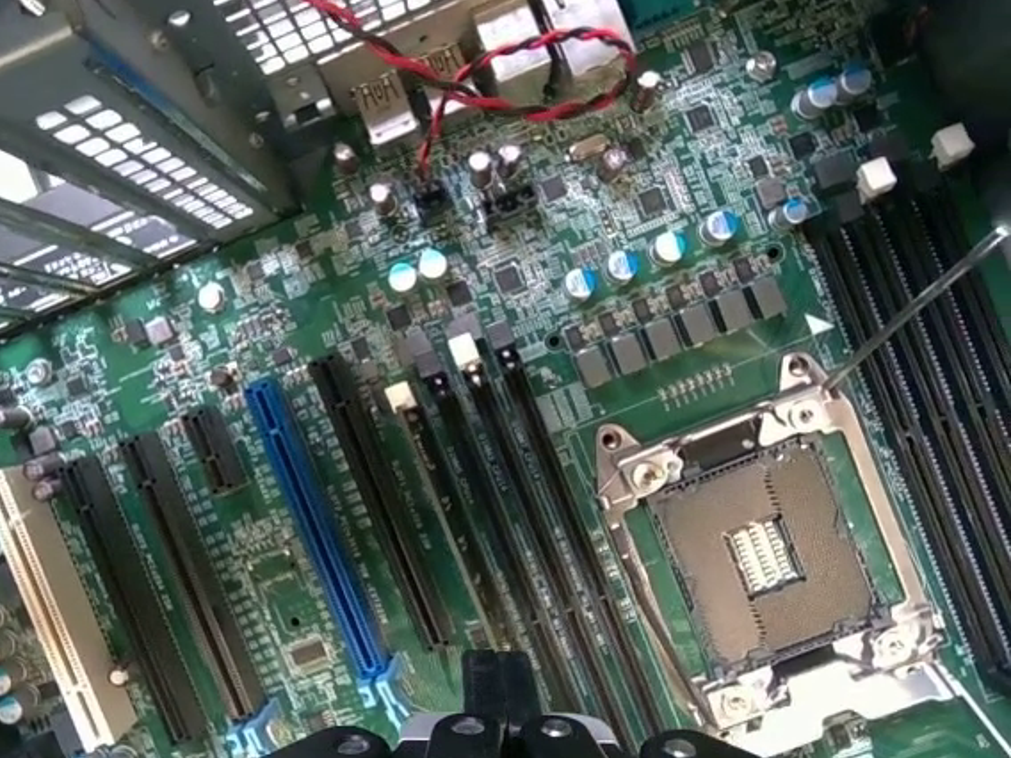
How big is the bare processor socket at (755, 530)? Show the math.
Actual span ≈ 8.8 cm
Edge pixels: (715, 421), (826, 721)
Apparent span = √((826 − 715)² + (721 − 421)²) = 320 px
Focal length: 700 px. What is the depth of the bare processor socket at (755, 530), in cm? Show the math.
Distance from the camera = focal length × actual span ÷ apparent span = 700 × 8.8 ÷ 320 = 19.3 cm
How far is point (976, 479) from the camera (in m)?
0.194
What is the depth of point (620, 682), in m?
0.204
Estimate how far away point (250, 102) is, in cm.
17.5
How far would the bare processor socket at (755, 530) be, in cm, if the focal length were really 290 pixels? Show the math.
Distance from the camera = focal length × actual span ÷ apparent span = 290 × 8.8 ÷ 320 = 8.0 cm
